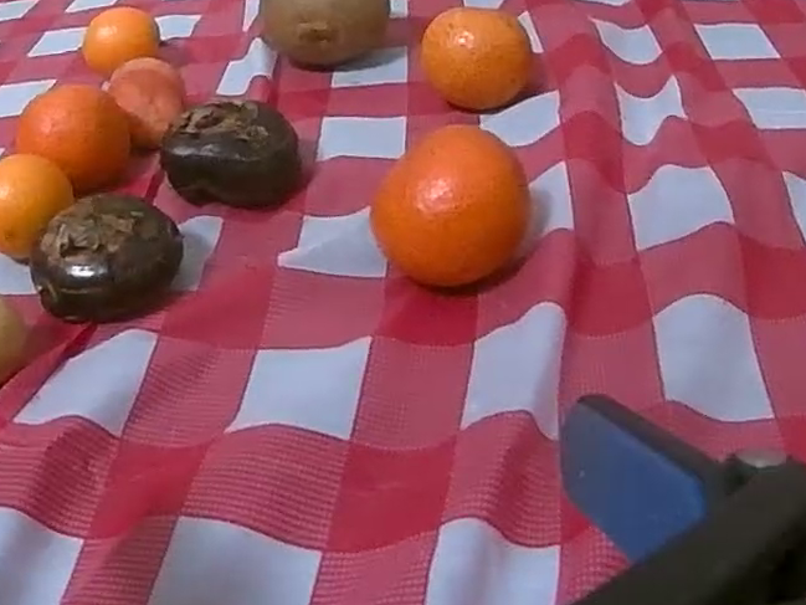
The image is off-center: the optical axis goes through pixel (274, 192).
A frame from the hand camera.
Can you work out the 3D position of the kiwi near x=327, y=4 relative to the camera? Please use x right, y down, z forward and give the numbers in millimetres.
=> [23, -67, 344]
